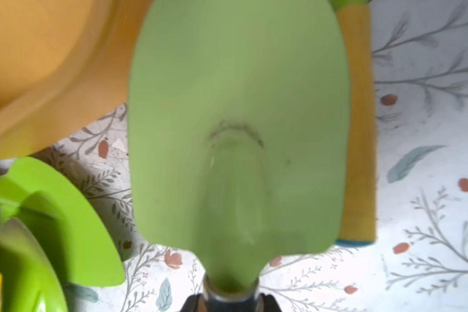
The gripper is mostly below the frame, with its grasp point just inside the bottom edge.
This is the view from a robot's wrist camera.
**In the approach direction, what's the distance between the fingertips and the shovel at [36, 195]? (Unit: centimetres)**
7

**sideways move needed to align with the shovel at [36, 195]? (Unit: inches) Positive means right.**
-5

